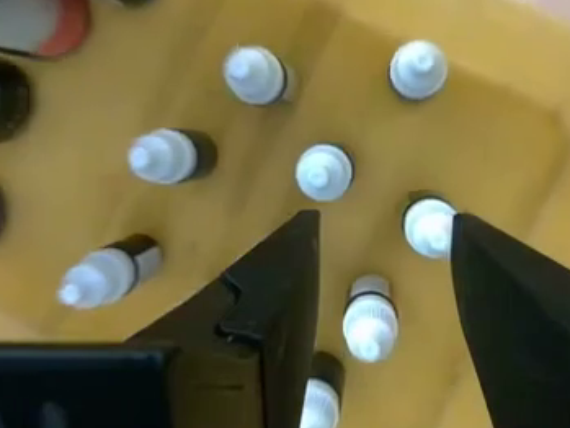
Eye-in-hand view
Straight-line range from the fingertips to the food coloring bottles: 5.3 centimetres.
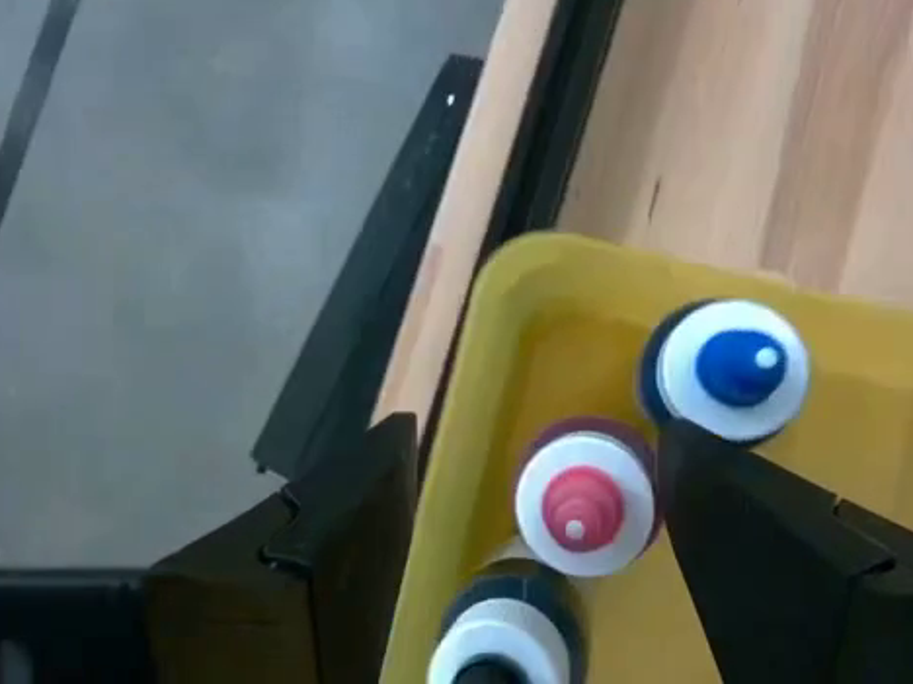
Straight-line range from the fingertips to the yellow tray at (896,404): 15.0 centimetres.
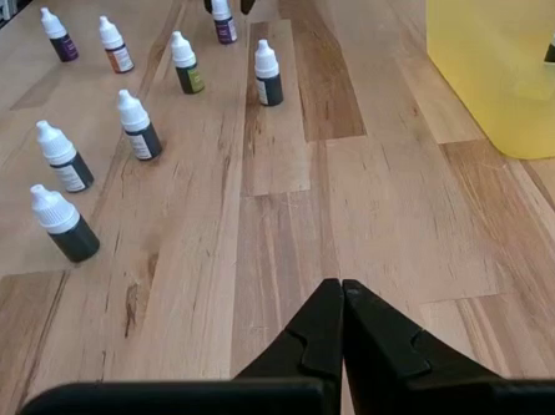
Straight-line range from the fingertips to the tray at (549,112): 18.9 centimetres.
